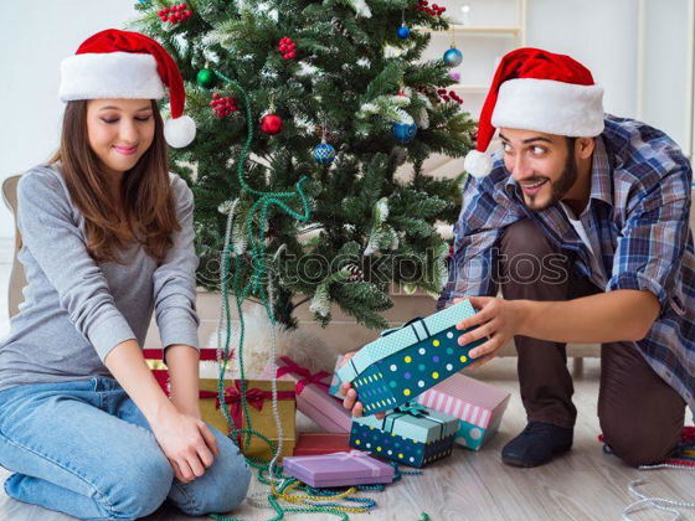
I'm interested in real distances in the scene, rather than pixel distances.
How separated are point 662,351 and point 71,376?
110 cm

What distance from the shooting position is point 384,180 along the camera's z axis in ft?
6.86

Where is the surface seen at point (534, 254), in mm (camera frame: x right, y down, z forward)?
(377, -11, 1807)

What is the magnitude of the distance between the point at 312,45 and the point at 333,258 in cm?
49

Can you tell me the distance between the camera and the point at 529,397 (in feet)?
6.25

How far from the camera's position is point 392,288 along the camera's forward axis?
8.41 ft

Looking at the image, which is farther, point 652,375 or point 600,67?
point 600,67

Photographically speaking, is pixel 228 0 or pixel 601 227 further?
pixel 228 0

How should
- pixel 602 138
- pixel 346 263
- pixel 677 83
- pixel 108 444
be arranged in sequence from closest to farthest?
pixel 108 444 → pixel 602 138 → pixel 346 263 → pixel 677 83

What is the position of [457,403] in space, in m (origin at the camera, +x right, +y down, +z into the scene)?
(0.24, 0.32, 1.97)

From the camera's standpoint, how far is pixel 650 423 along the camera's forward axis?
5.73 feet

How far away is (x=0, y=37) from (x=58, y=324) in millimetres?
4907

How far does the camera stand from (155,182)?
1.64 meters

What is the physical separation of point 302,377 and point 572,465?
65cm

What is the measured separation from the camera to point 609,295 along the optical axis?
1.52 meters

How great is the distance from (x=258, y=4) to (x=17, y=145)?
4.32 metres

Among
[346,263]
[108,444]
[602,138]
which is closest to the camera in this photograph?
[108,444]

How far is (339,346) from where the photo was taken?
8.77 ft

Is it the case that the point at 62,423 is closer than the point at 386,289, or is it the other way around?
the point at 62,423

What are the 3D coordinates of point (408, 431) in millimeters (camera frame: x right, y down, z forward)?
(122, 338, 1779)

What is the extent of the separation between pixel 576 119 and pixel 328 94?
26.4 inches

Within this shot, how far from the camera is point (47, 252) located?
5.05ft

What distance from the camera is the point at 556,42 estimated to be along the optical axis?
592 cm
